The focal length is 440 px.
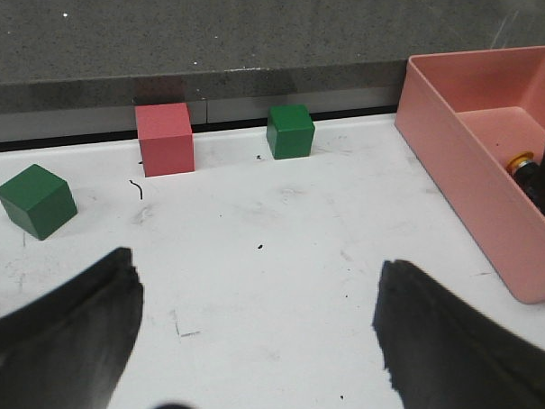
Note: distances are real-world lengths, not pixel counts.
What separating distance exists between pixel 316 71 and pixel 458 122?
0.584ft

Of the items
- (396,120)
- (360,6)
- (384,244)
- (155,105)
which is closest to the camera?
(384,244)

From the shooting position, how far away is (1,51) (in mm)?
503

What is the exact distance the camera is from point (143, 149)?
48.7cm

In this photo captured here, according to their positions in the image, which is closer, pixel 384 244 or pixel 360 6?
pixel 384 244

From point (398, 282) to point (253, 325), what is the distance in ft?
1.057

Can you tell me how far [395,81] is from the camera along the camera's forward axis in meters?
0.592

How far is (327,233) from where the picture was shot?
19.20 inches

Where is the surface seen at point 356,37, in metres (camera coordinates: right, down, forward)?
(0.114, -0.228, 0.596)

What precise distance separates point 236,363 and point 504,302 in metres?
0.269

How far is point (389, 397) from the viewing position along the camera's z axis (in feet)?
1.227

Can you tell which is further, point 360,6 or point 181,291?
point 360,6

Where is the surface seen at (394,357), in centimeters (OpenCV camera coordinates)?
(2.8, 3.5, 10.4)

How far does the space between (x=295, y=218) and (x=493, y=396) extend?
42.8 centimetres

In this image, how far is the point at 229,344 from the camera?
0.392m

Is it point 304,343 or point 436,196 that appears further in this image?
point 436,196

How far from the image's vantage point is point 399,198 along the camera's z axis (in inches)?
20.88

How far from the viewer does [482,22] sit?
0.671 m

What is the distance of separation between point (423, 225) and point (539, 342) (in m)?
0.153

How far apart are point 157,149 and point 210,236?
0.116 meters

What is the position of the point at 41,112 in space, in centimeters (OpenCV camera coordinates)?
(-26.8, -10.7, 51.0)

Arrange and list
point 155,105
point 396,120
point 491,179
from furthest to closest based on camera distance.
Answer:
point 396,120 > point 155,105 > point 491,179

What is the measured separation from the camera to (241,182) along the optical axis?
0.528 meters
